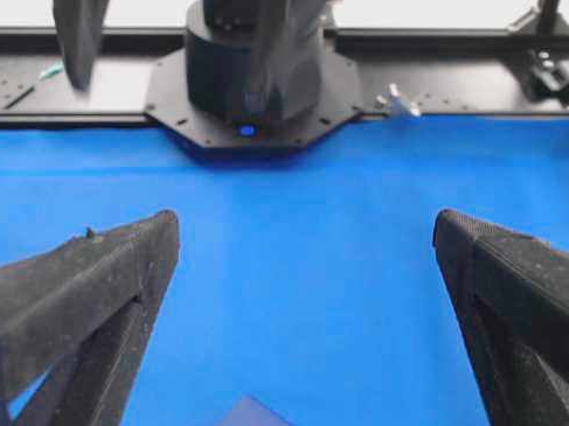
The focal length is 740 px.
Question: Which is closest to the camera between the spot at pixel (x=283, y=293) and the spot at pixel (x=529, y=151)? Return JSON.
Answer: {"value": "spot at pixel (x=283, y=293)"}

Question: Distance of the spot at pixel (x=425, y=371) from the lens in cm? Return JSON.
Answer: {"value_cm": 49.3}

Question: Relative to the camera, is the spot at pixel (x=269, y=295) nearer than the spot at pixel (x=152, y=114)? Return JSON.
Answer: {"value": true}

